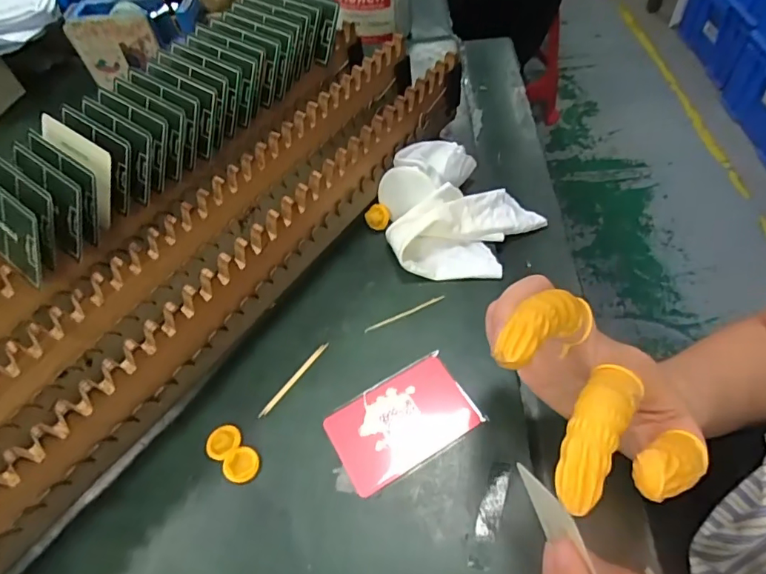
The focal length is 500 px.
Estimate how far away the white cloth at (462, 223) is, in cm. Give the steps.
Opposite edges: (384, 173), (502, 276)
Real size ≈ 12.1 cm
Size in the image = √((502 − 384)² + (276 − 173)²) = 157 px
Depth = focal length × real size / size in the image = 500 × 12.1 / 157 = 38.5 cm
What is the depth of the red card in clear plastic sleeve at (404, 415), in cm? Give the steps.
Opposite edges: (340, 464), (461, 386)
Real size ≈ 8.9 cm
Size in the image = √((461 − 340)² + (464 − 386)²) = 144 px
Depth = focal length × real size / size in the image = 500 × 8.9 / 144 = 30.9 cm
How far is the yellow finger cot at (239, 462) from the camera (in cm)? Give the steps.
Opposite edges: (241, 445), (241, 484)
Real size ≈ 2.4 cm
Size in the image = 484 − 445 = 39 px
Depth = focal length × real size / size in the image = 500 × 2.4 / 39 = 30.8 cm
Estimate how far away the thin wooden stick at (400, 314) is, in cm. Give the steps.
Opposite edges: (365, 332), (444, 296)
Real size ≈ 6.3 cm
Size in the image = √((444 − 365)² + (332 − 296)²) = 87 px
Depth = focal length × real size / size in the image = 500 × 6.3 / 87 = 36.2 cm
